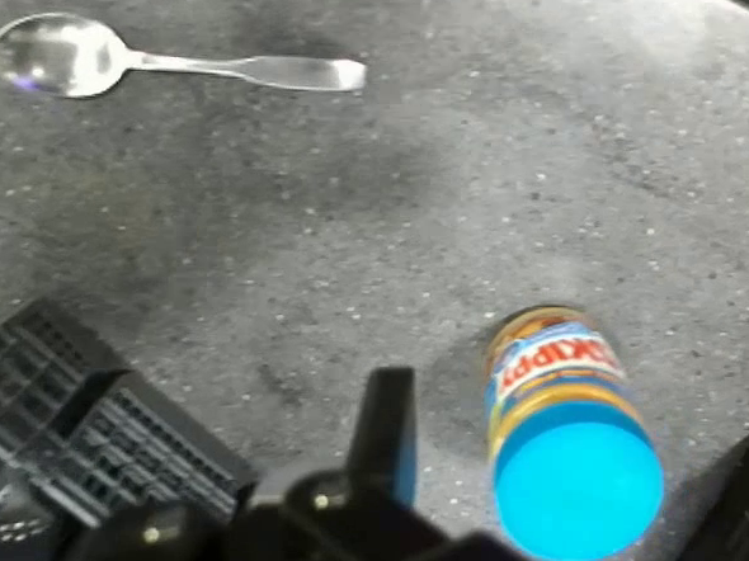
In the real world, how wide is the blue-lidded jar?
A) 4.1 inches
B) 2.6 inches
B)
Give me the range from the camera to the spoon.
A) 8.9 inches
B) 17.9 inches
B)
